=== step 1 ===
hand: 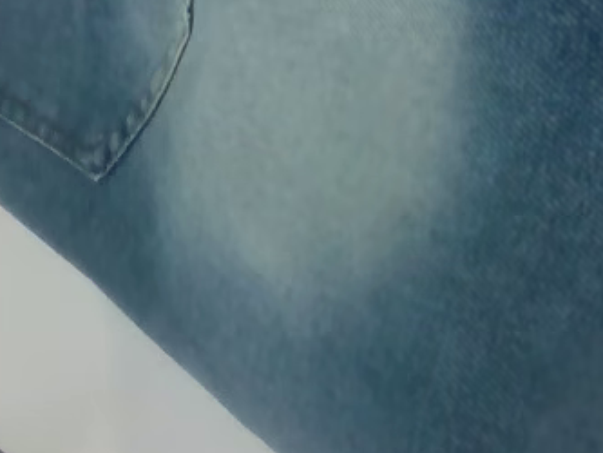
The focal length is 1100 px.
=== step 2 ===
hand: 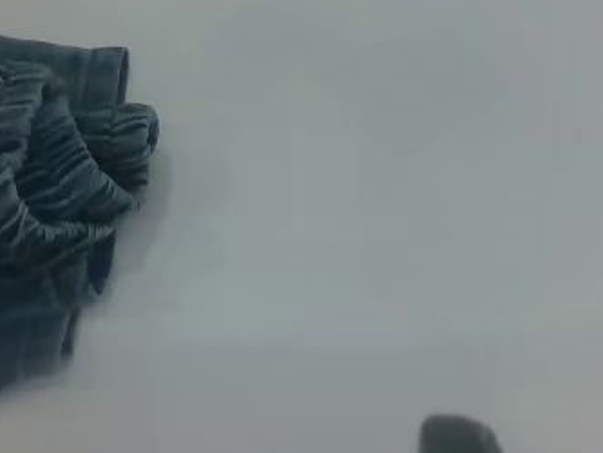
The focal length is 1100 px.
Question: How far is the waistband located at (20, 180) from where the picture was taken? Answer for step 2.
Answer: Approx. 46.8 centimetres.

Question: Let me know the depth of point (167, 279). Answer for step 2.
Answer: Approx. 52.4 centimetres.

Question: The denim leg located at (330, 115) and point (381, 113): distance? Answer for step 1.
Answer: Approx. 1.6 centimetres.

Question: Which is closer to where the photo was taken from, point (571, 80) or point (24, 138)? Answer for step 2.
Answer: Point (24, 138).

